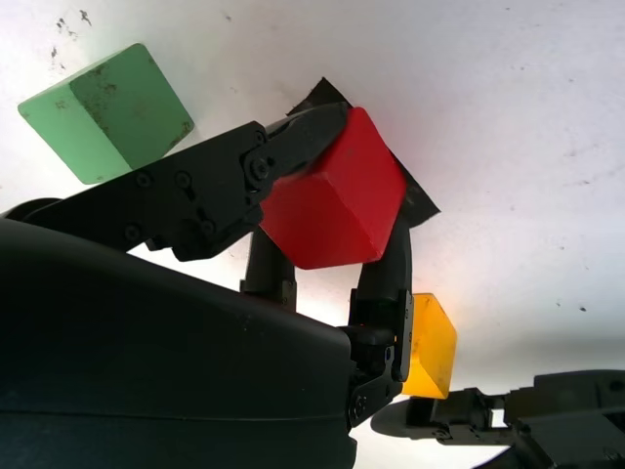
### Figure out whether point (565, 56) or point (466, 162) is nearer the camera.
point (565, 56)

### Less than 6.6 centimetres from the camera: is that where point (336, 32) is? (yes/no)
no

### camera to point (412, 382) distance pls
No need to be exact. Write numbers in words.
twenty-two centimetres

